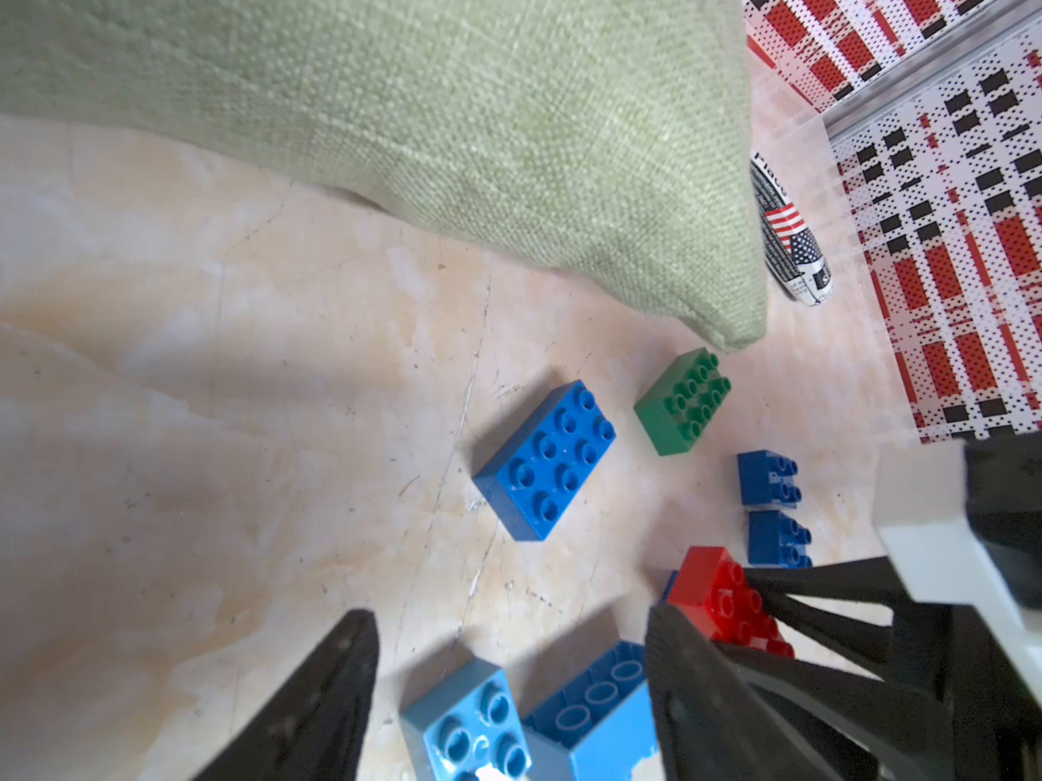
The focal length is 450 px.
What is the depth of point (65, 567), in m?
0.114
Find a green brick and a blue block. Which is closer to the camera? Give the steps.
Green brick: pixel (675, 410), depth ~ 24.2 cm
Blue block: pixel (532, 477), depth ~ 17.9 cm
Depths: 17.9 < 24.2
Closer to the camera: blue block
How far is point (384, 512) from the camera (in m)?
0.162
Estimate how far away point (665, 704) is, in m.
0.083
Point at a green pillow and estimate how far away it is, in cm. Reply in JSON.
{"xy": [532, 112], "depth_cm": 10.5}
